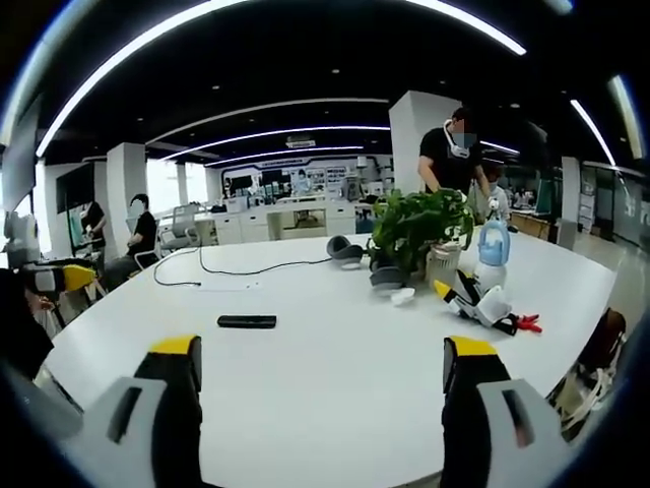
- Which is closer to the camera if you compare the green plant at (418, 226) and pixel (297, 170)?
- The green plant at (418, 226).
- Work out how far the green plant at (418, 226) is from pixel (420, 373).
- 40.2 centimeters.
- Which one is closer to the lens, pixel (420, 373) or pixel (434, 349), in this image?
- Pixel (420, 373).
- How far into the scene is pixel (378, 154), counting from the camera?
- 459.3 centimeters.
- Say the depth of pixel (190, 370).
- 7.1 centimeters.
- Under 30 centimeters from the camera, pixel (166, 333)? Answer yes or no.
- No.
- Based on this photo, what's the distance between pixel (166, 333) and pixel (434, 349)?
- 62.4 centimeters.
